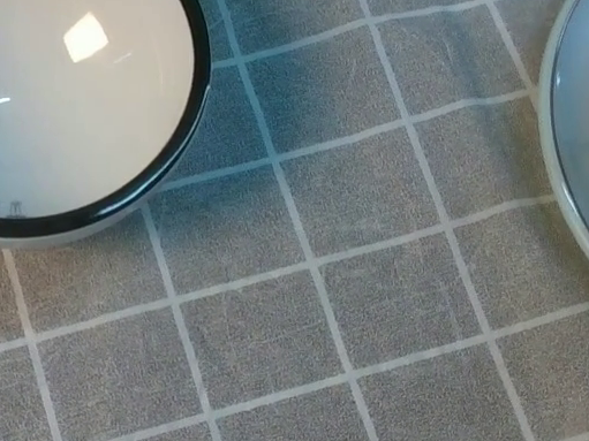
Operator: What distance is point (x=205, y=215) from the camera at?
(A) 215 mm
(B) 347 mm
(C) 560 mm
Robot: B
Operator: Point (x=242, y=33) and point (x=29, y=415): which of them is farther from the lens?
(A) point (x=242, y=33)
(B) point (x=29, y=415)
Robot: A
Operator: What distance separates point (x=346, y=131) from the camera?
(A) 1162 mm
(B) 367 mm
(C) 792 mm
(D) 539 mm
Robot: B
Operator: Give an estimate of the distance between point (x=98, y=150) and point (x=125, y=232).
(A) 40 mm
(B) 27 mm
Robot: A
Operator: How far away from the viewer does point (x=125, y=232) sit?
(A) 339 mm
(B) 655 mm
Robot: A
